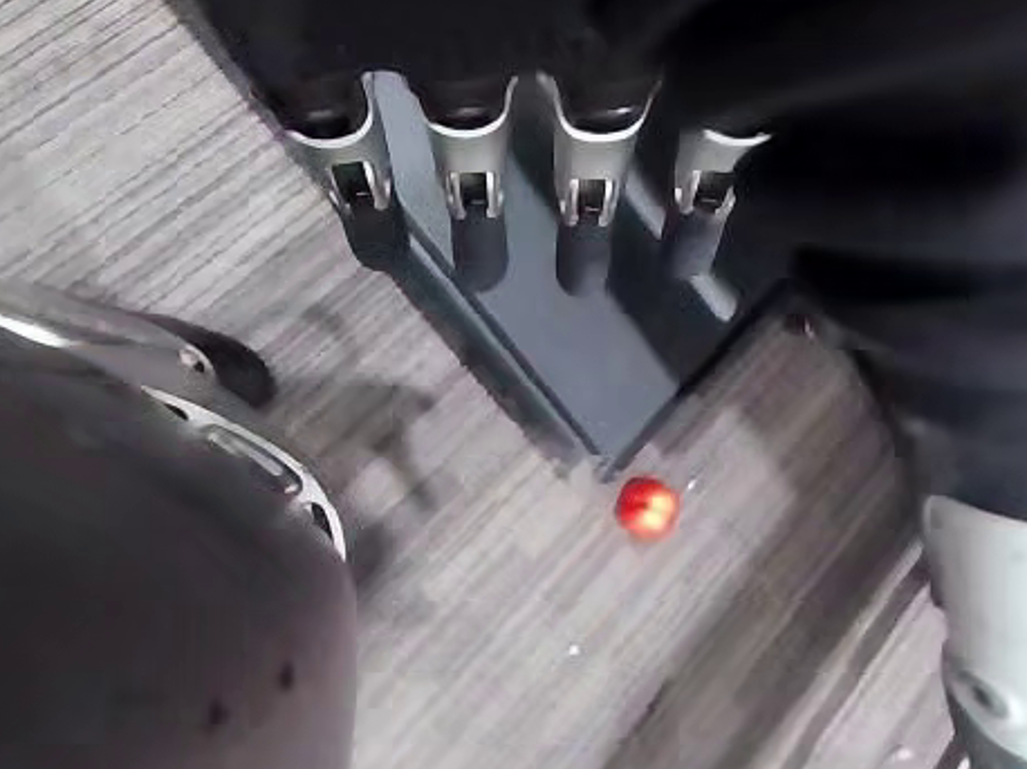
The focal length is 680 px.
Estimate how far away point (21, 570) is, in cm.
10.9
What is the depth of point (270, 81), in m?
0.090
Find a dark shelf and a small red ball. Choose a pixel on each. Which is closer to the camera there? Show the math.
Dark shelf: at (581, 368), depth: about 51.5 cm
Small red ball: at (649, 507), depth: about 65.6 cm
Comparison: 51.5 < 65.6
Closer to the camera: dark shelf
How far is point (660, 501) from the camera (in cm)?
65.9
